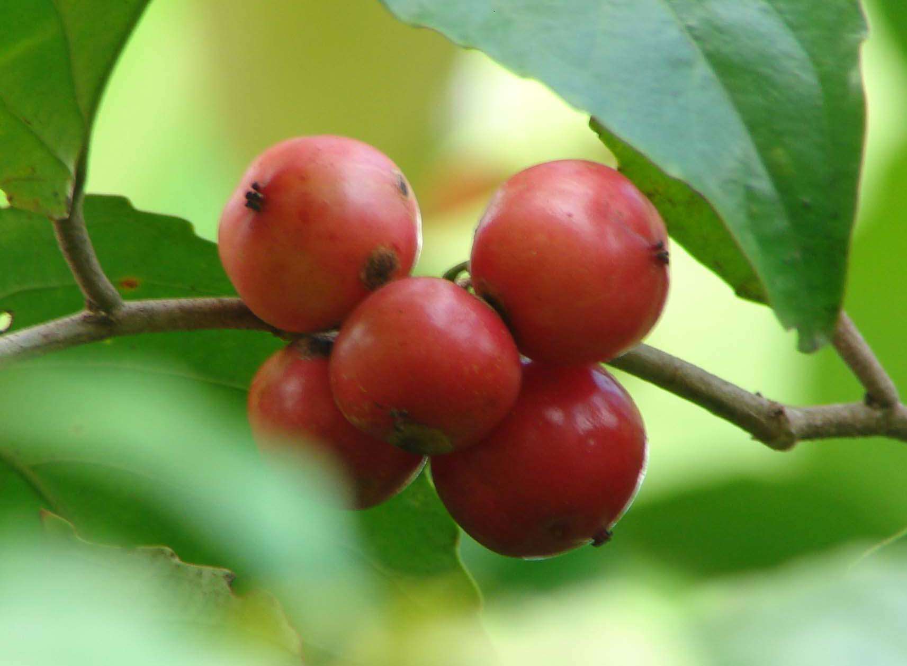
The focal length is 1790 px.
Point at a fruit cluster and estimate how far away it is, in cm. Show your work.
Location: (455, 335)
Edges: (226, 209), (643, 444)
Size in pixels = √((643 − 226)² + (444 − 209)²) = 479 px
Real size ≈ 4.5 cm
Distance = focal length × real size ÷ size in pixels = 1790 × 4.5 ÷ 479 = 16.8 cm
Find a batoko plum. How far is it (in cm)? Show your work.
Location: (549, 466)
Edges: (466, 531), (631, 400)
Size in pixels = √((631 − 466)² + (531 − 400)²) = 211 px
Real size ≈ 2.0 cm
Distance = focal length × real size ÷ size in pixels = 1790 × 2.0 ÷ 211 = 17.0 cm
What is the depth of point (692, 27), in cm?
15.0
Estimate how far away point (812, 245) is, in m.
0.148
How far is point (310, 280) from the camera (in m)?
0.167
